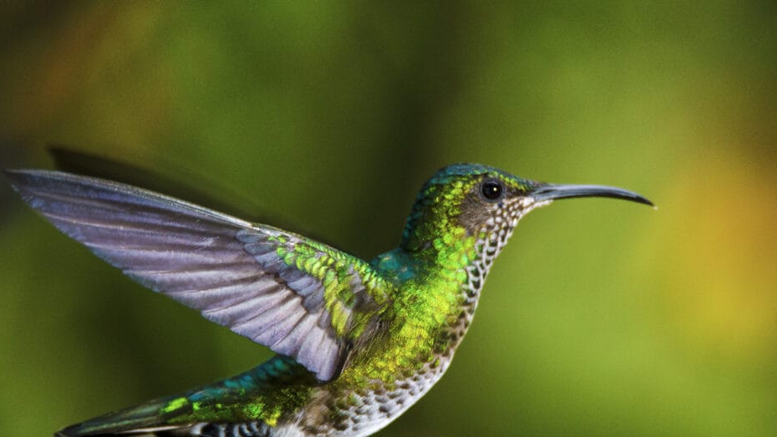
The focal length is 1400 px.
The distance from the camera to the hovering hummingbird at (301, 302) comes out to 221 mm.
